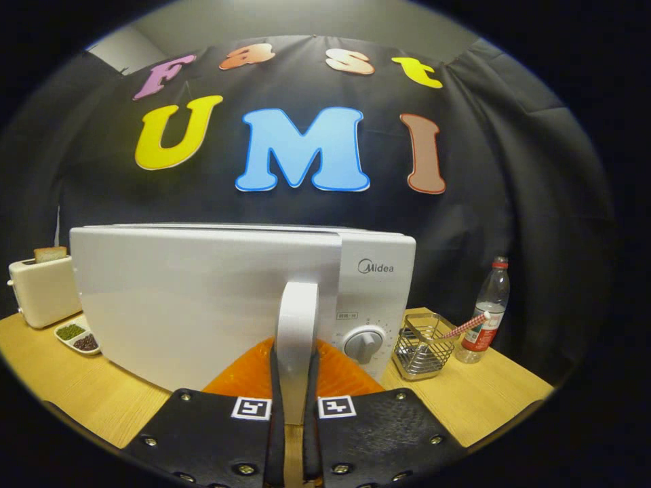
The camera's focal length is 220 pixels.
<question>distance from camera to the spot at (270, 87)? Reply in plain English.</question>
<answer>Approximately 512 mm.</answer>
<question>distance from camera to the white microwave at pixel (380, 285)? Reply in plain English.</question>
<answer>Approximately 189 mm.</answer>
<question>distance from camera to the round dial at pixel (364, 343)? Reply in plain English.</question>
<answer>Approximately 186 mm.</answer>
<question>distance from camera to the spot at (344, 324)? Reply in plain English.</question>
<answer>Approximately 189 mm.</answer>
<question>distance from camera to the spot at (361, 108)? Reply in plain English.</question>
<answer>Approximately 543 mm.</answer>
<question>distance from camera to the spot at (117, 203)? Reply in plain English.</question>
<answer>Approximately 462 mm.</answer>
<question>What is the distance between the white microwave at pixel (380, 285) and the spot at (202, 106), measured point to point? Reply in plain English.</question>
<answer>749 mm or so.</answer>
